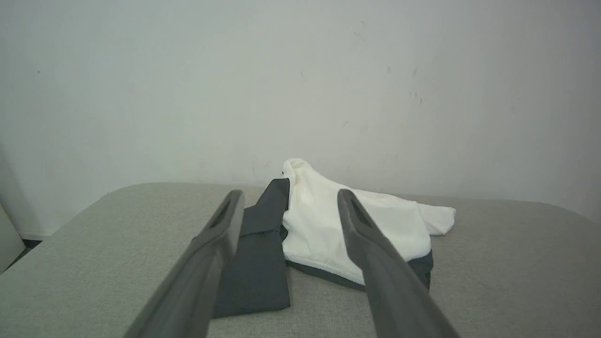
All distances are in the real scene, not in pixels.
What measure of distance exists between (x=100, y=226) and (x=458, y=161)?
0.817 metres

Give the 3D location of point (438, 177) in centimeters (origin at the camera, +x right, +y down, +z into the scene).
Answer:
(40.6, 4.0, 65.8)

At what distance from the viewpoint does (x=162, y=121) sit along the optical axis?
581 mm

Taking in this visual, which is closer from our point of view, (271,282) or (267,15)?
(271,282)

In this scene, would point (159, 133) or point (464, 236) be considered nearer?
point (464, 236)

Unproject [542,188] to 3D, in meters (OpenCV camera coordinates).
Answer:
(0.766, 0.075, 0.679)

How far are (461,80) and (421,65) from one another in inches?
4.45

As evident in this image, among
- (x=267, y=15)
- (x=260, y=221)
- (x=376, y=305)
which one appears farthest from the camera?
(x=267, y=15)

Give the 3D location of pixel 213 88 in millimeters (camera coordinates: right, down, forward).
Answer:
(-199, -181, 549)

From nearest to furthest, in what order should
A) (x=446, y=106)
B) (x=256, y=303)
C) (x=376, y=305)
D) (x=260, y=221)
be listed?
(x=376, y=305), (x=256, y=303), (x=260, y=221), (x=446, y=106)

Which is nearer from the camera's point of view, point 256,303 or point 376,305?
point 376,305

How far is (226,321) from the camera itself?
0.735 ft

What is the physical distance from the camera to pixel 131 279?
261 millimetres

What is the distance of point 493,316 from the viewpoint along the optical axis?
0.781 ft

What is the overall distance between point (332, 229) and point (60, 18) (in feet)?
2.388

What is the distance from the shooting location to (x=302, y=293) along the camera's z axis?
0.254 meters

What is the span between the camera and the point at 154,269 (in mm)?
275

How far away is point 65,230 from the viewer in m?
0.349

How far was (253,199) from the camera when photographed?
435mm

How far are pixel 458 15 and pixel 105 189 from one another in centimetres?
102.1

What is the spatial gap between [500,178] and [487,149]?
4.76 inches

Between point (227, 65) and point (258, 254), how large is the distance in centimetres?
43.4

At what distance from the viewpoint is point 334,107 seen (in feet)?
1.874
